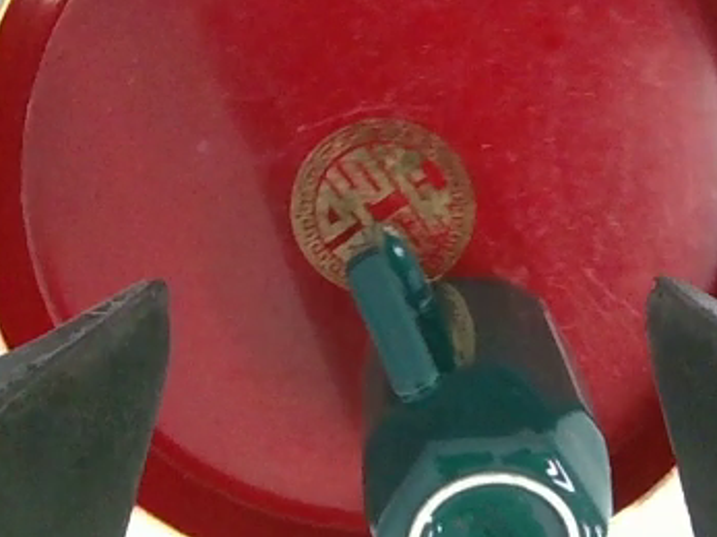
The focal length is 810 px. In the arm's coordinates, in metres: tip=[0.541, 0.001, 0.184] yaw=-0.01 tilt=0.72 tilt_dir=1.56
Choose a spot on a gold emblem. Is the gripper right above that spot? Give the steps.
Gold emblem: pixel (381, 172)
Where the gripper would land: (416, 179)
Offset right in the picture ≈ -0.013 m
Offset up in the picture ≈ 0.003 m
Picture right, in the arm's axes = (cos(yaw), sin(yaw)) = (cos(-0.01), sin(-0.01)) = (1.000, -0.010)
Picture up, in the arm's axes = (-sin(yaw), cos(yaw)) = (0.010, 1.000)
Move = offset right × picture right + offset up × picture up = -0.013 × (1.000, -0.010) + 0.003 × (0.010, 1.000) = (-0.013, 0.003) m
New position = tip + move = (0.541, 0.001) + (-0.013, 0.003) = (0.528, 0.004) m
Length of the move = √((-0.013)² + 0.003²) = 0.013 m
Lined up (within 0.02 m)? 0.013 < 0.02, so yes
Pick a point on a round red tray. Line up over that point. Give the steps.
Round red tray: pixel (350, 3)
Where the gripper would land: (416, 179)
Offset right in the picture ≈ -0.023 m
Offset up in the picture ≈ 0.067 m
Picture right, in the arm's axes = (cos(yaw), sin(yaw)) = (cos(-0.01), sin(-0.01)) = (1.000, -0.010)
Picture up, in the arm's axes = (-sin(yaw), cos(yaw)) = (0.010, 1.000)
Move = offset right × picture right + offset up × picture up = -0.023 × (1.000, -0.010) + 0.067 × (0.010, 1.000) = (-0.022, 0.067) m
New position = tip + move = (0.541, 0.001) + (-0.022, 0.067) = (0.519, 0.068) m
Length of the move = √((-0.022)² + 0.067²) = 0.071 m
Already lined up (within 0.02 m)? 0.071 ≥ 0.02, so no
